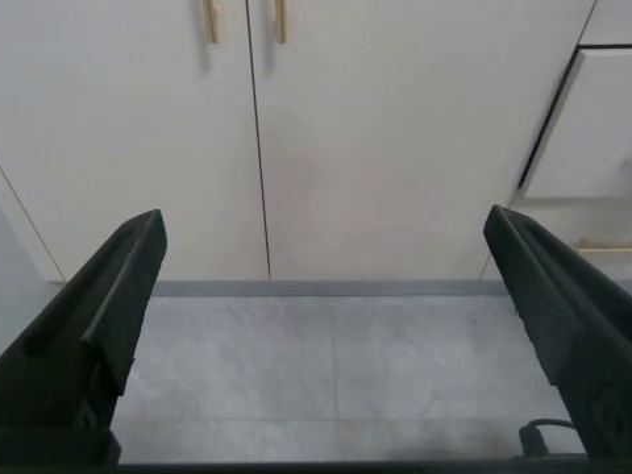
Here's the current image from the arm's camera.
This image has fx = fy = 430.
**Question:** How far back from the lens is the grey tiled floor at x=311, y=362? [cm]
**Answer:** 89.7 cm

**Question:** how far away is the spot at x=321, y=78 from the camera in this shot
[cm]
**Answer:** 56.7 cm

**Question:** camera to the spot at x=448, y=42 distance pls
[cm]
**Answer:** 54.1 cm

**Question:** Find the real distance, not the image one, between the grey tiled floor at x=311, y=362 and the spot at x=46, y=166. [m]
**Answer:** 0.606 m

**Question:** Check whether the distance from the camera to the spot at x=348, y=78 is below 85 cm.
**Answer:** Yes

